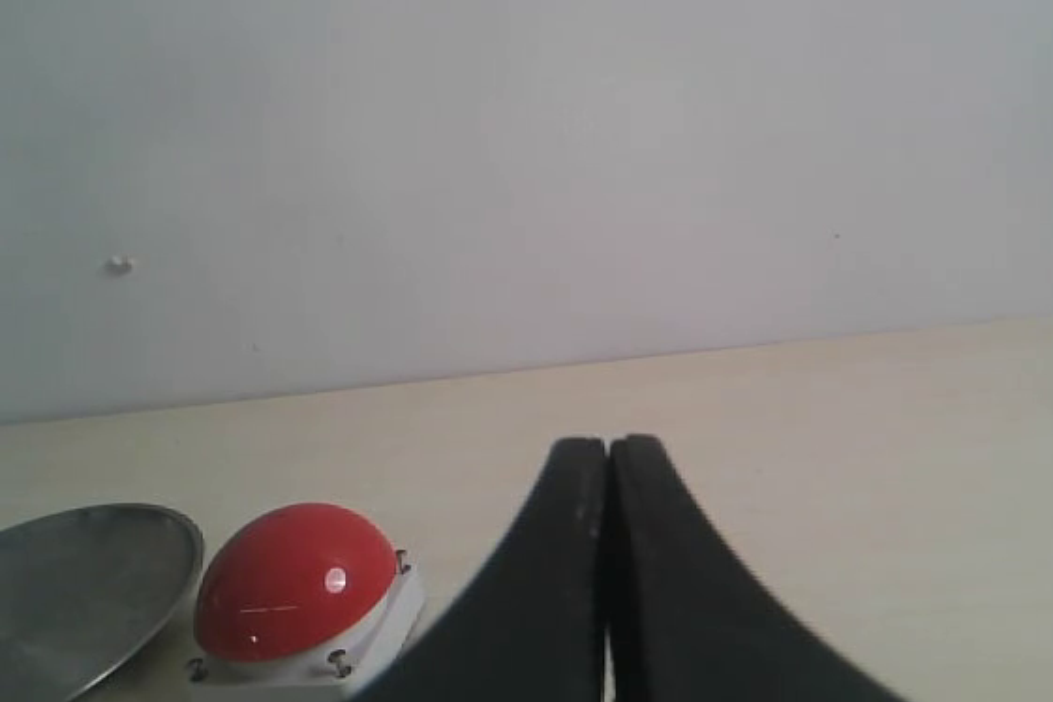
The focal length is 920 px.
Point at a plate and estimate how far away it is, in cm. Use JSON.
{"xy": [94, 579], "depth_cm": 52.4}
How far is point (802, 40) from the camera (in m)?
0.66
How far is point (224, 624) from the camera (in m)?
0.40
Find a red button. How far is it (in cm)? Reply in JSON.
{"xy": [306, 569], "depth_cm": 41.3}
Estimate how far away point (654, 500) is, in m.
0.10
